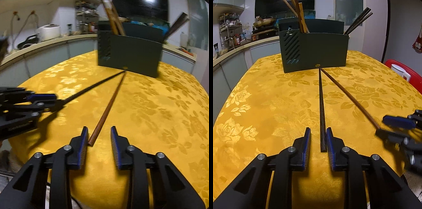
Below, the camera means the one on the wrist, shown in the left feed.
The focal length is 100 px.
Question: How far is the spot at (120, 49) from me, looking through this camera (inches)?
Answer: The spot at (120, 49) appears at a camera distance of 10.5 inches.

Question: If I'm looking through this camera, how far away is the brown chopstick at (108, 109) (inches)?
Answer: In camera coordinates, the brown chopstick at (108, 109) has a depth of 6.5 inches.

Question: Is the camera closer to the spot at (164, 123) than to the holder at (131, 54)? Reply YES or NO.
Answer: YES

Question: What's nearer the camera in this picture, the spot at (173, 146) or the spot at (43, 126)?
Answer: Out of the spot at (173, 146) and the spot at (43, 126), closest to the camera is the spot at (173, 146).

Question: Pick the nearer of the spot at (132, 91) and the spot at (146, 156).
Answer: Of the two, the spot at (132, 91) and the spot at (146, 156), the one nearest the camera is the spot at (146, 156).

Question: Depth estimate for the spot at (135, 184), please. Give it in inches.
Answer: The spot at (135, 184) lies at roughly 1.7 inches from the camera.

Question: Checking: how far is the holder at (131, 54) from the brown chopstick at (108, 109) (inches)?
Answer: As the crow flies, the holder at (131, 54) to the brown chopstick at (108, 109) is 7.9 inches.

